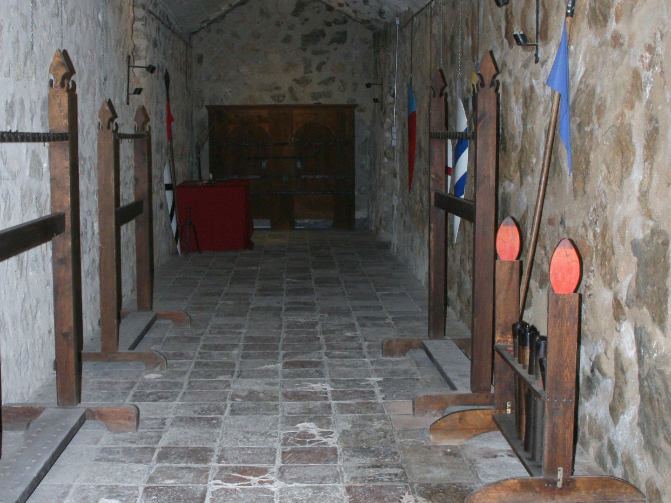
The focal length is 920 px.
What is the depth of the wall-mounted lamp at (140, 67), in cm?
728.3
